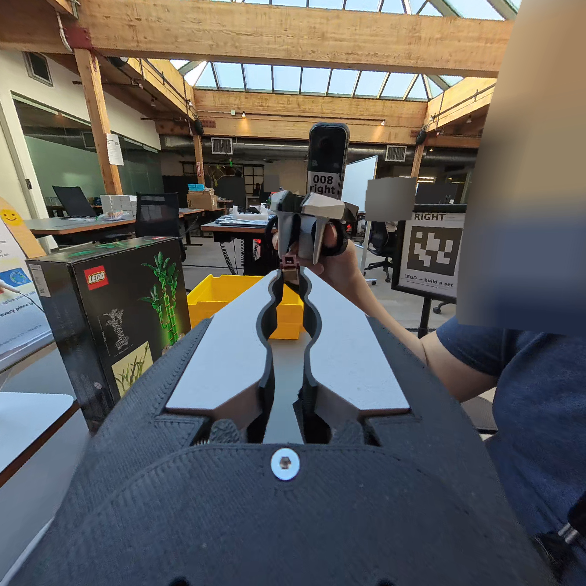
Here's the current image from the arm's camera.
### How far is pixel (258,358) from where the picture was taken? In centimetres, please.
7.9 centimetres

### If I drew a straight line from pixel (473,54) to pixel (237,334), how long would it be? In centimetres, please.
563.5 centimetres

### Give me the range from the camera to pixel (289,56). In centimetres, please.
353.0 centimetres

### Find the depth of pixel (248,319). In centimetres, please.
9.5 centimetres

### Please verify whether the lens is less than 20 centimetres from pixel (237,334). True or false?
True

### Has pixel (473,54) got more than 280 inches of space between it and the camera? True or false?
False

